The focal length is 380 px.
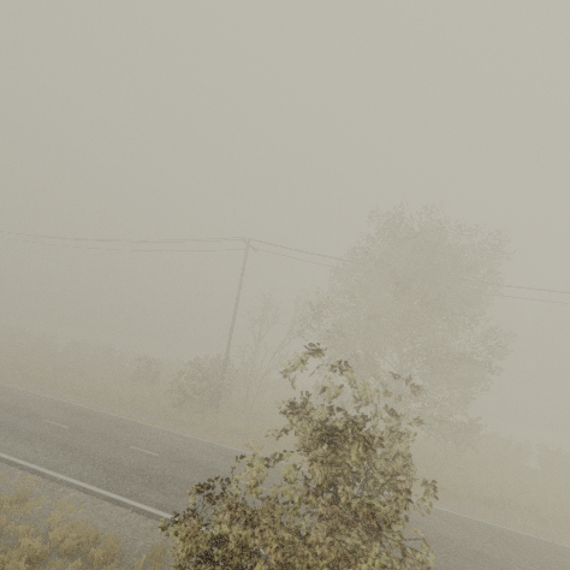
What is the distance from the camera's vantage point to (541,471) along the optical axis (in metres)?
23.4

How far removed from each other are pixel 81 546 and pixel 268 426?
15.9 m

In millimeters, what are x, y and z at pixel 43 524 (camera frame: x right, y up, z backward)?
(-6783, -6795, -10157)

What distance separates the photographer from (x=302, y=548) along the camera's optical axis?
21.1ft

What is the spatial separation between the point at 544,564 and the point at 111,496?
14430mm

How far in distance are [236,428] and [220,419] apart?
1349mm

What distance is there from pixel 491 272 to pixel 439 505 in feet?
41.7

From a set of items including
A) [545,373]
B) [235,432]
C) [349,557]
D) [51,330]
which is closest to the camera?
[349,557]

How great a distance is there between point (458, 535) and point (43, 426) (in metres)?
17.9

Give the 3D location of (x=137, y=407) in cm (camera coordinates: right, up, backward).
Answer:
(-913, -770, -2307)

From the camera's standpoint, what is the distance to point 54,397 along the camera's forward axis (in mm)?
22837

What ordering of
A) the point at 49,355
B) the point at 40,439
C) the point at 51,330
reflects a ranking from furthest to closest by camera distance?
the point at 51,330 → the point at 49,355 → the point at 40,439

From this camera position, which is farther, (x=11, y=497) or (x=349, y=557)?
(x=11, y=497)

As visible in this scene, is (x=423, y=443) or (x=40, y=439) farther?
(x=423, y=443)

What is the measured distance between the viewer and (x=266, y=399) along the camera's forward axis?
3170cm

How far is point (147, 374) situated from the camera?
100 ft

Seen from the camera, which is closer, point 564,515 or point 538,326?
point 564,515

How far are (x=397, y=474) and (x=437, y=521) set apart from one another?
8955 mm
